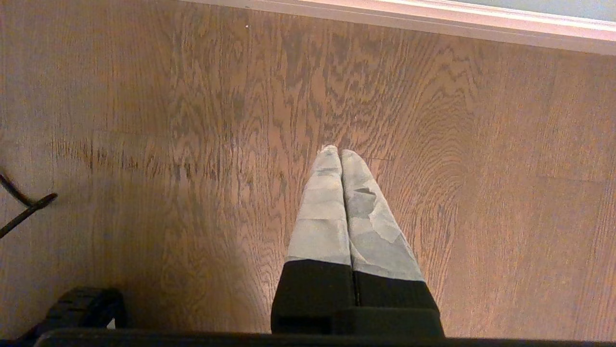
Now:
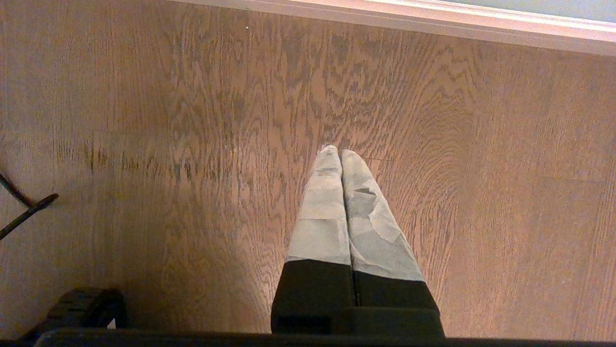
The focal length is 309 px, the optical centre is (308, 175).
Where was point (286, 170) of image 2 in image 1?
[286, 169]
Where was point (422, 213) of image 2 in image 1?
[422, 213]
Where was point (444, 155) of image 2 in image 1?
[444, 155]
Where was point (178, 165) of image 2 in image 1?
[177, 164]
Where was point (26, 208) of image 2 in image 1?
[25, 207]
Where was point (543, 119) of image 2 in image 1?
[544, 119]
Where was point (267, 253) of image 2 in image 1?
[266, 253]
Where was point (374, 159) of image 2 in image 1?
[374, 159]
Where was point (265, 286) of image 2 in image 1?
[265, 286]
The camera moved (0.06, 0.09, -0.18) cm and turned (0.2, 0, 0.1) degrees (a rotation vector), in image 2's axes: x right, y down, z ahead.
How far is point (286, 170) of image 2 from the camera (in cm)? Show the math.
Match in image 1: (286, 169)
Lens distortion: small
With the camera's turn undone = (286, 169) rotated by (-0.2, 0, -0.1) degrees = (286, 170)
Shift in x = 286 − 286 = 0 px, too small to triangulate
Depth ≈ 55.3 cm
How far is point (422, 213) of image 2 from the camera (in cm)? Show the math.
Match in image 1: (422, 213)
Lens distortion: small
With the camera's turn undone = (422, 213) rotated by (-0.2, 0, -0.1) degrees = (422, 214)
Shift in y = 214 − 213 = 1 px, too small to triangulate
Depth ≈ 57.8 cm
